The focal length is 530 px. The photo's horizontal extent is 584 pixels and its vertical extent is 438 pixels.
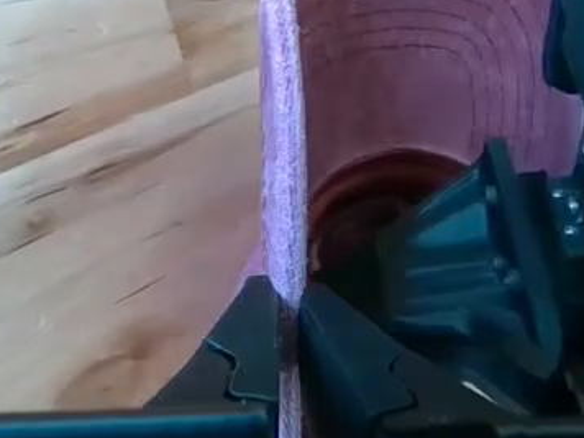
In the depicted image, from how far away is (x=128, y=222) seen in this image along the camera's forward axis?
14.4 centimetres

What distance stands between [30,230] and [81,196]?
0.051 ft

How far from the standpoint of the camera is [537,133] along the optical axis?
0.168m

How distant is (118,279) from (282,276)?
0.066 meters

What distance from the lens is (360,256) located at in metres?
0.160

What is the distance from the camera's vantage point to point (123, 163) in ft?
0.461

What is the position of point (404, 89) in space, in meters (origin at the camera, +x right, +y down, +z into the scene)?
(0.034, -0.040, 0.166)

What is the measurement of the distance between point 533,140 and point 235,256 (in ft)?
0.330

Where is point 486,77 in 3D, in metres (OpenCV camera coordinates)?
(0.059, -0.043, 0.166)

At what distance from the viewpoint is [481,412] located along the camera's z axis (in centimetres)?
6.0

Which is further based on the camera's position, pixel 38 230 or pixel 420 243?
pixel 420 243

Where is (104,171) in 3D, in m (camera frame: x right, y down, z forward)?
(-0.050, -0.013, 0.137)

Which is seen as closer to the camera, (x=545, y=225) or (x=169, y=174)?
(x=545, y=225)

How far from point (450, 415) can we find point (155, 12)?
0.417 ft

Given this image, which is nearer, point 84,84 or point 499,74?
point 84,84

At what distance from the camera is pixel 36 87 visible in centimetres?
12.1

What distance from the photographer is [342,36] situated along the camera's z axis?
0.497ft

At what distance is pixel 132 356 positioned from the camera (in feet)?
0.489

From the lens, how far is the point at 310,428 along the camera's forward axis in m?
0.091

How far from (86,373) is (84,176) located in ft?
0.173

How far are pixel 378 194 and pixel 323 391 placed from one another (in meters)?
0.103
